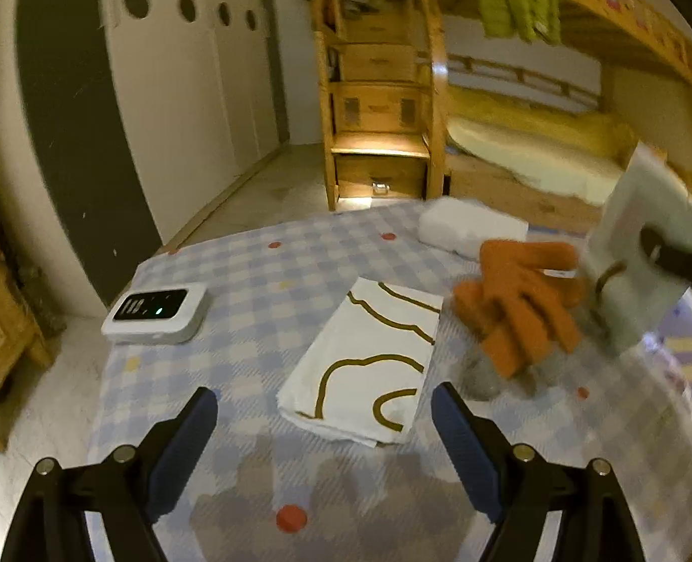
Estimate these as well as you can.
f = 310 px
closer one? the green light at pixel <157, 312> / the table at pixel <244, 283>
the green light
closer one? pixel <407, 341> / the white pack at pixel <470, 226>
pixel <407, 341>
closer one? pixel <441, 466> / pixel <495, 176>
pixel <441, 466>
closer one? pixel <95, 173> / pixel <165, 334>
pixel <165, 334>
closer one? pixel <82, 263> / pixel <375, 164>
pixel <82, 263>
